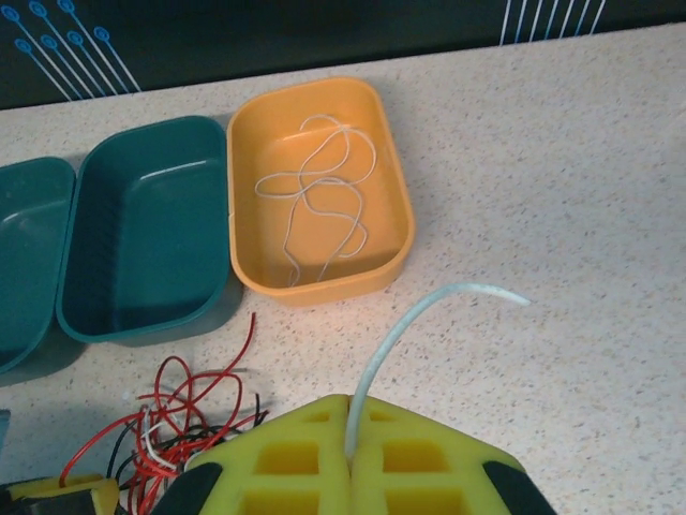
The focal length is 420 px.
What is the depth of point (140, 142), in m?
0.472
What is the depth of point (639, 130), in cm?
44.4
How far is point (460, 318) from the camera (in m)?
0.382
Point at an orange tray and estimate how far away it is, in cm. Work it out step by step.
Position in the image: (390, 181)
Opposite edges: (230, 211), (402, 174)
Span in pixels = √((402 - 230)² + (211 - 174)²) = 176 px
Physical span ≈ 16.3 cm
Distance = focal length · physical span / span in pixels = 420 · 16.3 / 176 = 38.9 cm
